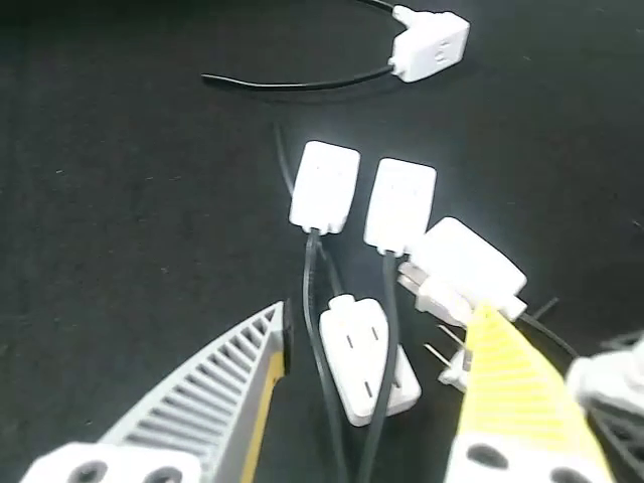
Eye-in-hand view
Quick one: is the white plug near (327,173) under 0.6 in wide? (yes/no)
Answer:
No.
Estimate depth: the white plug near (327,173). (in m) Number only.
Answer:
0.242
